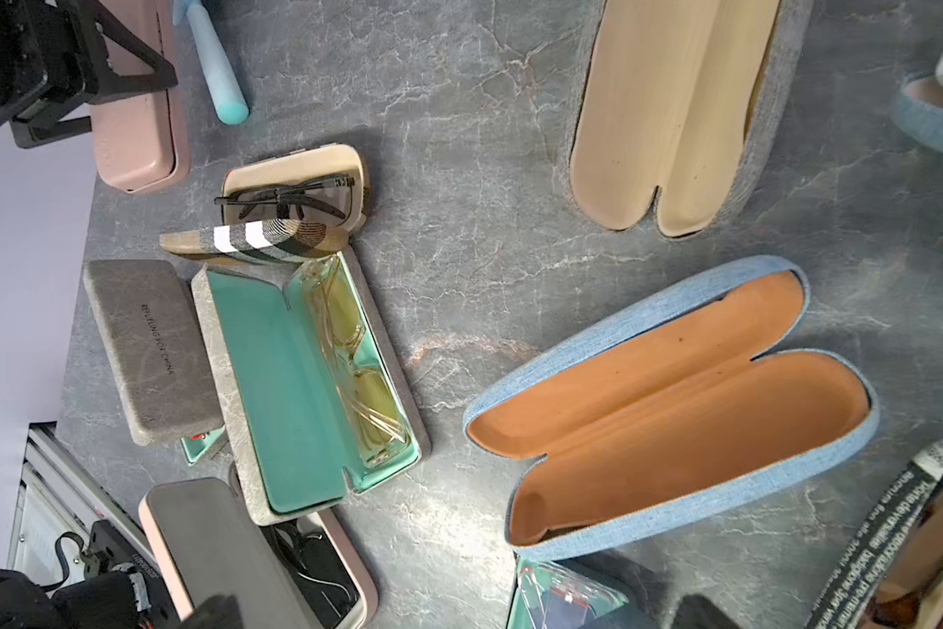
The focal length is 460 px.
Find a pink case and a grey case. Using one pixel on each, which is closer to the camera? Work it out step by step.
Pink case: pixel (141, 139), depth ≈ 33.4 cm
Grey case: pixel (141, 302), depth ≈ 38.0 cm
Comparison: 33.4 < 38.0
Closer: pink case
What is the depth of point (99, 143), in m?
0.34
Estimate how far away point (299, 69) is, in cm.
36.9
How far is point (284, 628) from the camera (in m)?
0.32
